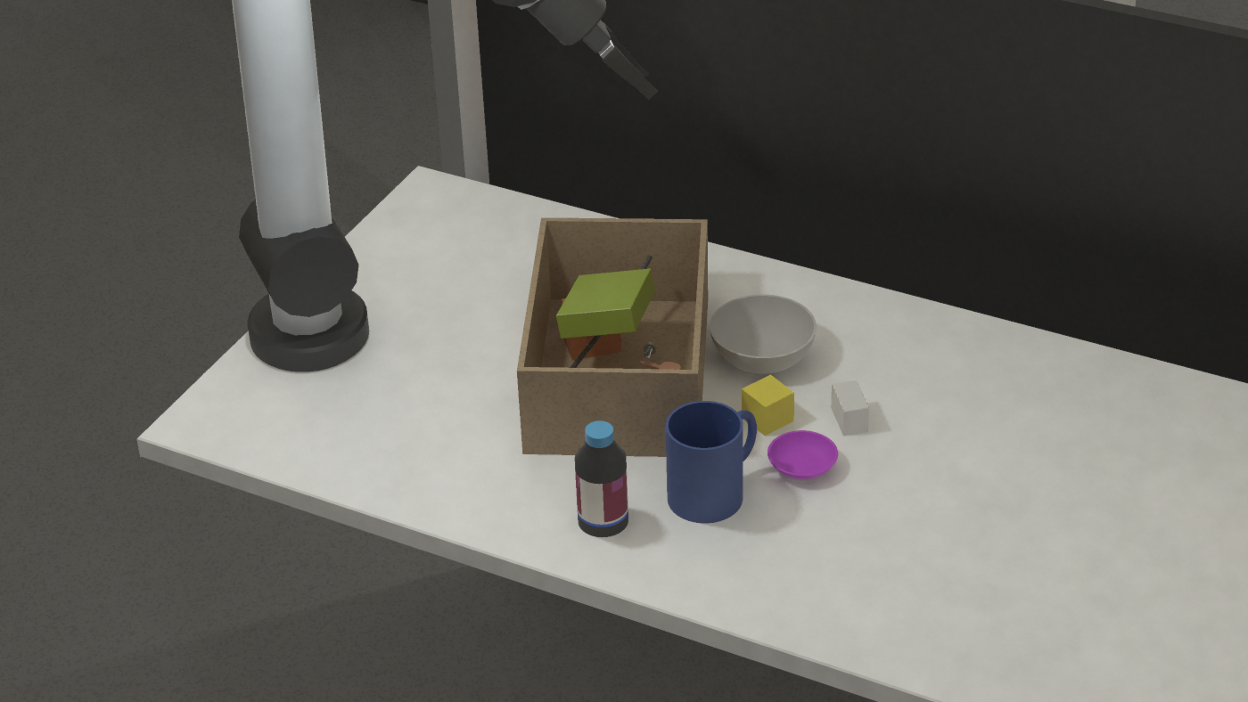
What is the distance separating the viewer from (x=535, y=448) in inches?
105.77

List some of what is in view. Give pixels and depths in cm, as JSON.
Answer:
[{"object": "mug", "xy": [707, 460], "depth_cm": 253.6}, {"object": "bowl", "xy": [802, 454], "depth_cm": 267.2}]

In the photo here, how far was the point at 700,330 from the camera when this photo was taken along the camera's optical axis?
2.670m

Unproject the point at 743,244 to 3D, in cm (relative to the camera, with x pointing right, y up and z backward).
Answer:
(16.3, 14.6, -325.4)

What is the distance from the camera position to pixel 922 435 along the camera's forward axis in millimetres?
2700

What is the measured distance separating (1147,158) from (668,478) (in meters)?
0.753

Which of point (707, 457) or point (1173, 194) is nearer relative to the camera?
point (707, 457)

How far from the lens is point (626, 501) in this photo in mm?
2570

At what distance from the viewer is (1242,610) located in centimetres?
246.0

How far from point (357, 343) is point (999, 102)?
843 millimetres

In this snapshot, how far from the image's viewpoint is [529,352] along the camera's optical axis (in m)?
2.677

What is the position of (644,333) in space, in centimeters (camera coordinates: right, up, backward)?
(2.5, 2.1, -286.2)

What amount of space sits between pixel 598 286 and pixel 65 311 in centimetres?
194.7

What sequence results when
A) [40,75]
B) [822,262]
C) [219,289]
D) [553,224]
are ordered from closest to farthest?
[553,224], [822,262], [219,289], [40,75]

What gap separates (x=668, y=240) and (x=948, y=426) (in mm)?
413

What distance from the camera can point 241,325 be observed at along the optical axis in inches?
172.32

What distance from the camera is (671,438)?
8.344 ft
